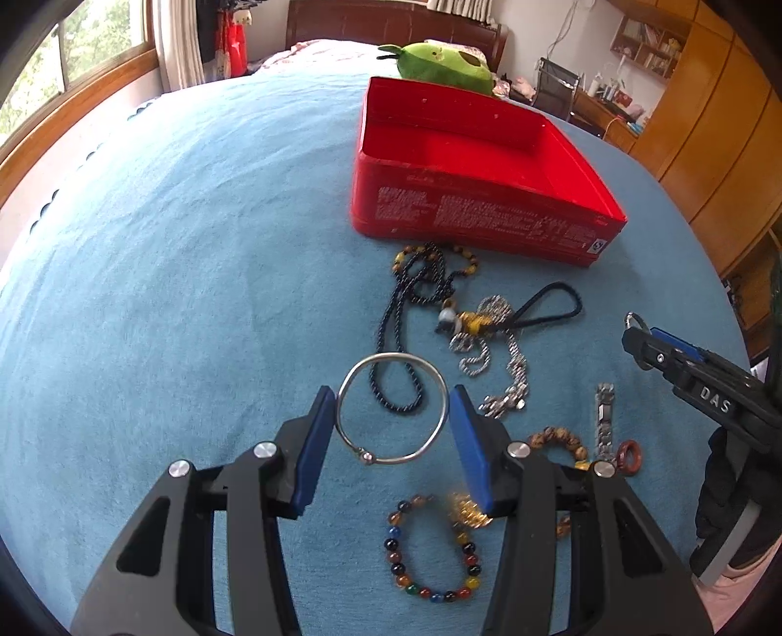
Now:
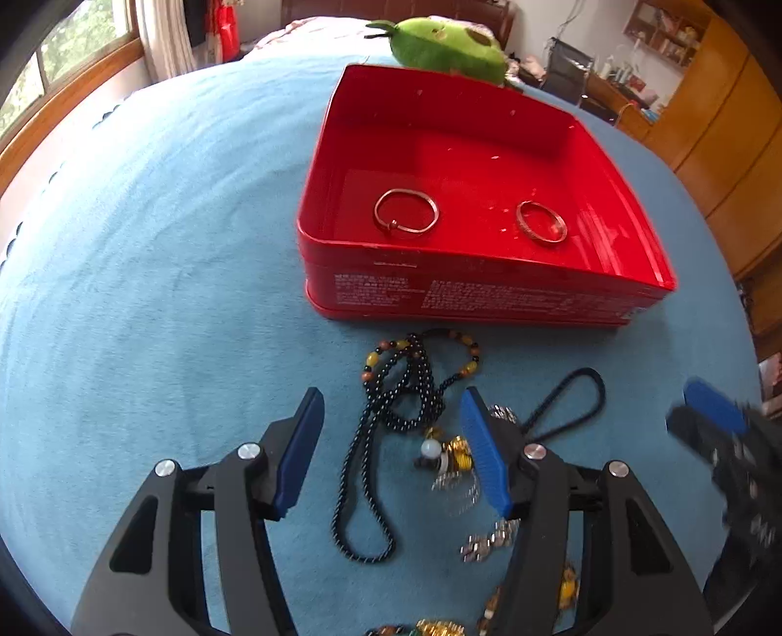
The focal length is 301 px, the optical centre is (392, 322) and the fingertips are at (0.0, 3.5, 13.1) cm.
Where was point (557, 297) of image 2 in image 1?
[530, 219]
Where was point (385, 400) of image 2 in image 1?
[410, 282]
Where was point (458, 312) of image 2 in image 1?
[459, 229]
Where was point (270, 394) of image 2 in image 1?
[322, 277]
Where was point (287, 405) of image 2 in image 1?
[336, 283]
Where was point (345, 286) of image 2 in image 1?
[384, 199]
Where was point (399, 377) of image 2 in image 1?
[419, 270]
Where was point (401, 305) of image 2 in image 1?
[420, 220]
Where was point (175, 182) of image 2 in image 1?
[230, 153]
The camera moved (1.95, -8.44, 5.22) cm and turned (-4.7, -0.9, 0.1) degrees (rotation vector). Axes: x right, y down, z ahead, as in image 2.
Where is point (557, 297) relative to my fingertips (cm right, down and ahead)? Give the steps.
Match in image 1: (530, 219)
Lens distortion: too large to triangulate
Depth by eye ≈ 14.8 cm
Right of the camera ≈ 9.1 cm
Down from the camera ≈ -1.4 cm
Offset = (right, down, depth) - fingertips = (9.1, -1.4, 14.8) - (0.0, 3.5, 13.1) = (9.1, -4.9, 1.7) cm
Between the fingers? no
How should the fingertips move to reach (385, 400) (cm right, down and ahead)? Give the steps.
Match in image 1: (410, 282)
Lens distortion: small
With the camera's turn undone = (410, 282) rotated by (4.7, 0.9, -0.1) degrees = (415, 256)
Shift in y = 256 - 400 = -144 px
Pixels from centre = 256 - 322 = -66 px
Depth = (focal length × move down - pixels from centre × move ahead) / shift = (301 × (-8.44) - (-66) × 5.22) / (-144) = (-2540.44 - (-344.52)) / (-144) = -2195.92 / (-144) = 15.2 cm
Right of the camera = (x - centre x) × depth / focal length = (385 - 392) × 15.2 / 301 = -0.4 cm
Down from the camera = (y - centre y) × depth / focal length = (400 - 322) × 15.2 / 301 = 3.9 cm
Offset = (right, down, depth) - fingertips = (-0.4, 3.9, 15.2) - (0.0, 3.5, 13.1) = (-0.4, 0.4, 2.1) cm
Between the fingers? no
